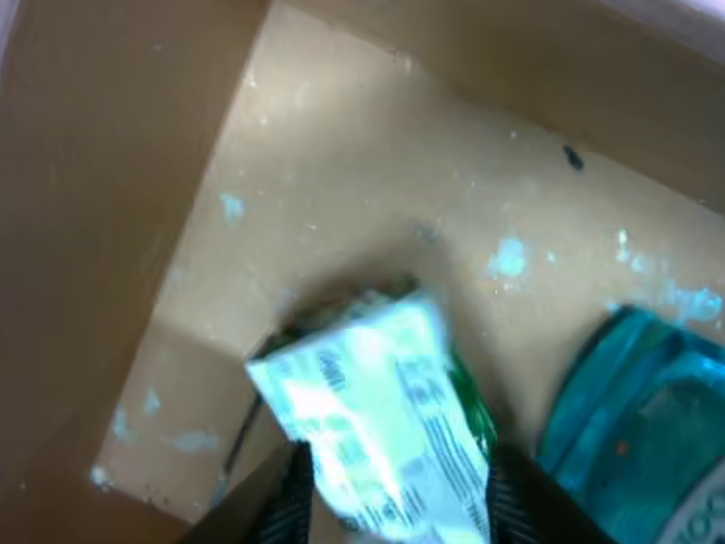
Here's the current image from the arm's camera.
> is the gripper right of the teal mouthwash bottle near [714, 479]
no
